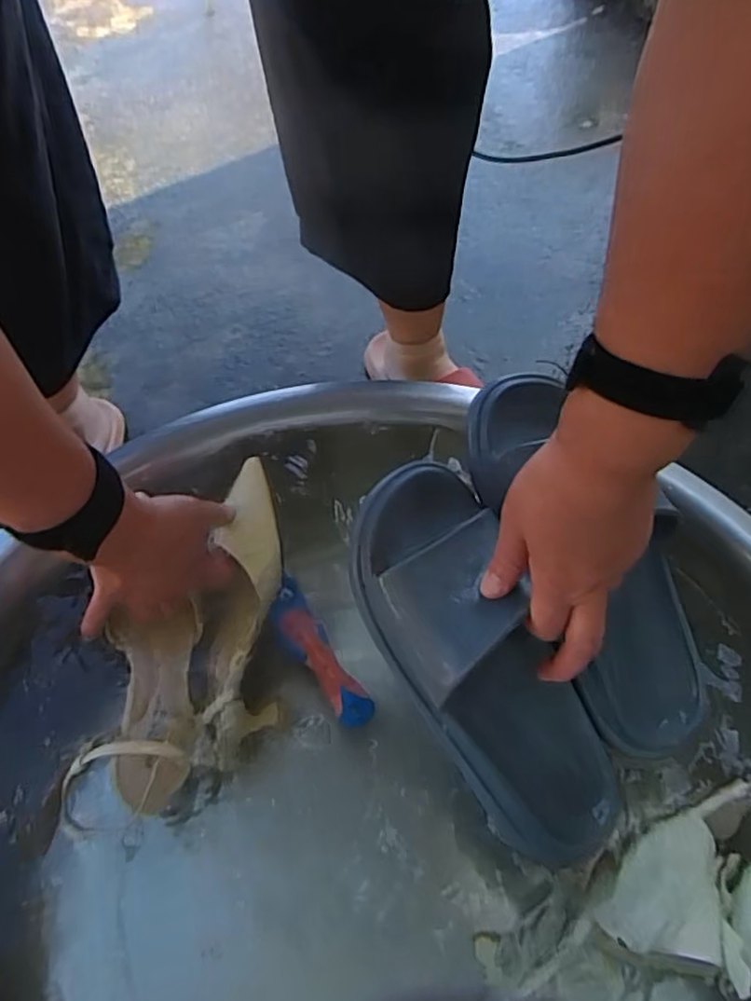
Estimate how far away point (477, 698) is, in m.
0.354
